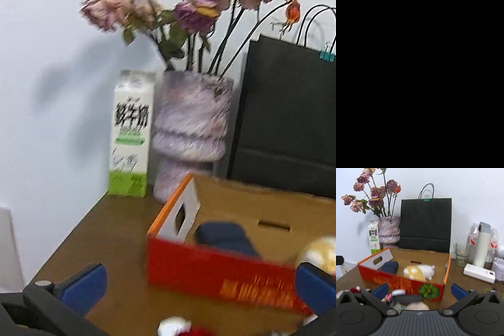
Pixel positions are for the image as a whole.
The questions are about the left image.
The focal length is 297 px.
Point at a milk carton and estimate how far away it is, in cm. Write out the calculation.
Pixel: (131, 135)
Edges: (125, 196), (136, 71)
Size in the image = √((136 - 125)² + (196 - 71)²) = 125 px
Physical size ≈ 23.6 cm
Depth = focal length × physical size / size in the image = 297 × 23.6 / 125 = 56.1 cm
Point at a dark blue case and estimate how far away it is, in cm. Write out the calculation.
Pixel: (224, 238)
Edges: (196, 229), (250, 241)
Size in the image = √((250 - 196)² + (241 - 229)²) = 55 px
Physical size ≈ 8.1 cm
Depth = focal length × physical size / size in the image = 297 × 8.1 / 55 = 43.7 cm
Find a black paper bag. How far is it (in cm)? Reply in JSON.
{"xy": [307, 124], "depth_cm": 48.3}
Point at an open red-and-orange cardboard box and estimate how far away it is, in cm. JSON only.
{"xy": [224, 279], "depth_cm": 31.0}
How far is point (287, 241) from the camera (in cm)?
48.3
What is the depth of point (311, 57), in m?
0.450
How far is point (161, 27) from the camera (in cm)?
42.6
